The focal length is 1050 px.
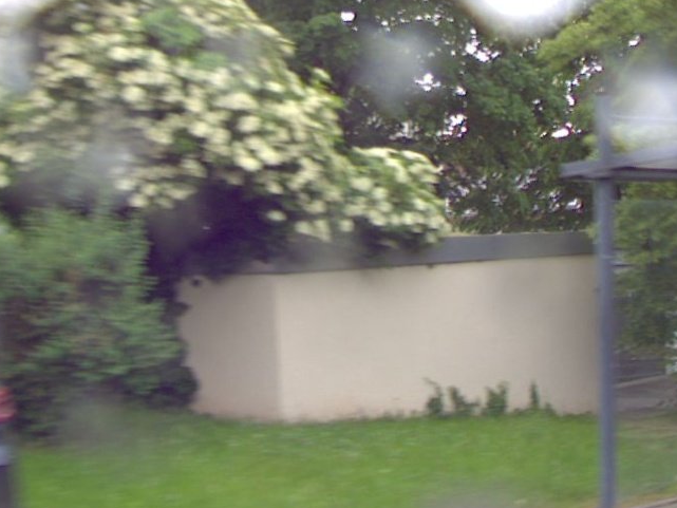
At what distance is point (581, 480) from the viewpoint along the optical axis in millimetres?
7638

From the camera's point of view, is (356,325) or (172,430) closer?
(172,430)

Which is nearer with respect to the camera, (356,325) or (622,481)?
(622,481)

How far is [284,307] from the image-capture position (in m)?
10.3

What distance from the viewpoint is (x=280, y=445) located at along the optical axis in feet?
26.1

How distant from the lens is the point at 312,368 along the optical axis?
10547 mm

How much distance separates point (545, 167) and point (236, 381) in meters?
23.2

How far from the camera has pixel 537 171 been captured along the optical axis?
34.0m

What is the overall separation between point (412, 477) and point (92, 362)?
2.48 metres

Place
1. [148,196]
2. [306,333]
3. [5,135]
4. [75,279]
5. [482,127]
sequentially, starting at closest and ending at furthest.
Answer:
1. [75,279]
2. [148,196]
3. [5,135]
4. [306,333]
5. [482,127]

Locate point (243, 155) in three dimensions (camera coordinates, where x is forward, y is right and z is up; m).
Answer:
(9.22, -0.84, 0.82)

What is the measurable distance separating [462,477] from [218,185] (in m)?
3.81

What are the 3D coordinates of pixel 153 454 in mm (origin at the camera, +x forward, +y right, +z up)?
(7280, -1309, -1367)

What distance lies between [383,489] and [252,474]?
2.84ft

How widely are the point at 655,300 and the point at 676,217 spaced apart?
1.58 m

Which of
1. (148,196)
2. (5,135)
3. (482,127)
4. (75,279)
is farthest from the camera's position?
(482,127)

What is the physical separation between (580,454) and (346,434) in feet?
6.23

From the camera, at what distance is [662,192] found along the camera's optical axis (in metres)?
13.2

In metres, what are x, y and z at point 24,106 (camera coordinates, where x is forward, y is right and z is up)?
(9.34, -2.83, 1.29)

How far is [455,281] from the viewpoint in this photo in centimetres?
1208

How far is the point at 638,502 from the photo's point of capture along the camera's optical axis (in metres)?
7.60

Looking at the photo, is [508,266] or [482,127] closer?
[508,266]

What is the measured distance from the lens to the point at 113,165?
932 cm
